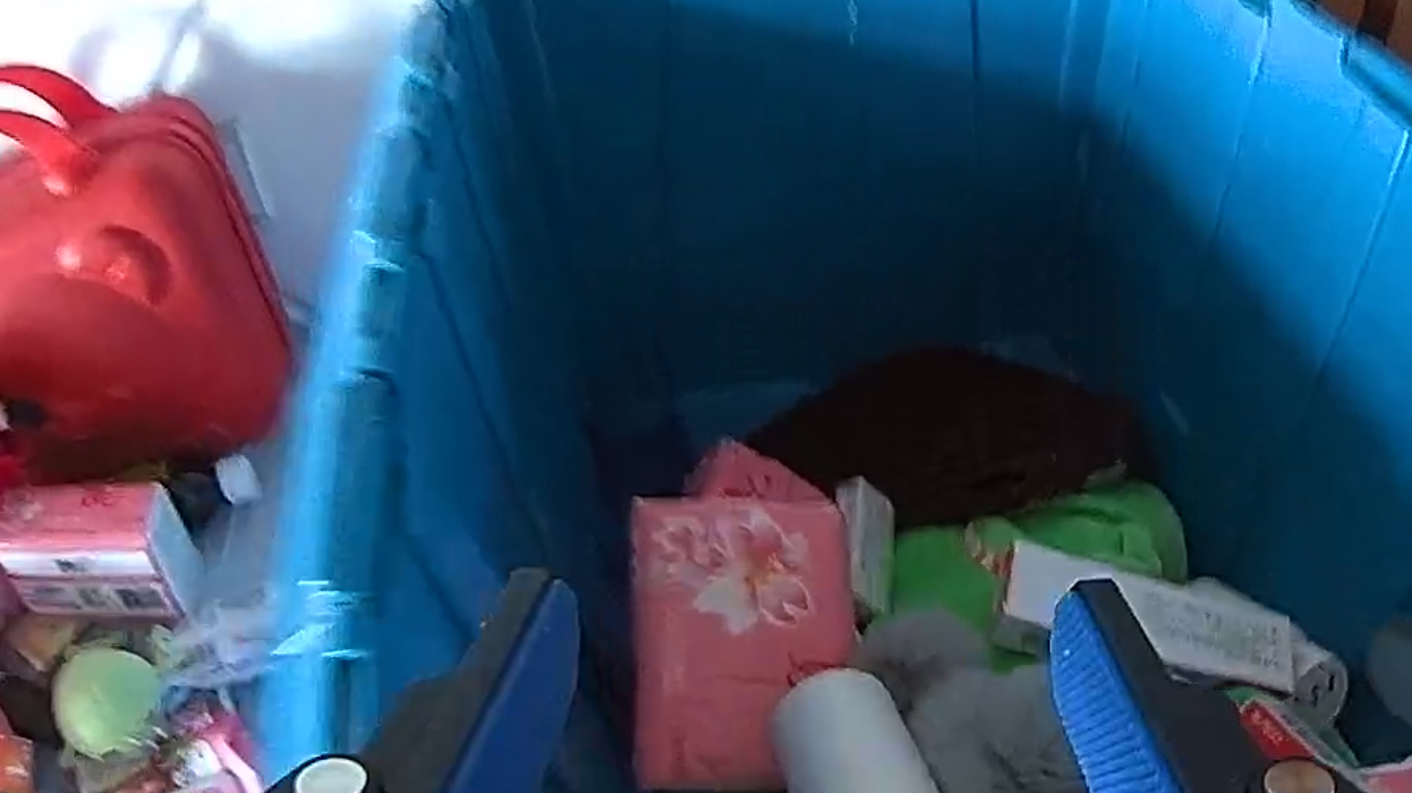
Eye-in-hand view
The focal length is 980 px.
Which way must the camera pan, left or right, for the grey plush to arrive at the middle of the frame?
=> right
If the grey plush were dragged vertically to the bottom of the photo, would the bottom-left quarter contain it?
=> no
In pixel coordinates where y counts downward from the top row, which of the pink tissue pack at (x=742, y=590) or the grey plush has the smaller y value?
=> the pink tissue pack
